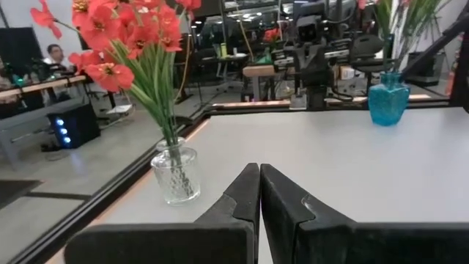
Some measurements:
- max dimension of the blue vase: 0.127 m
- depth of the blue vase: 0.555 m
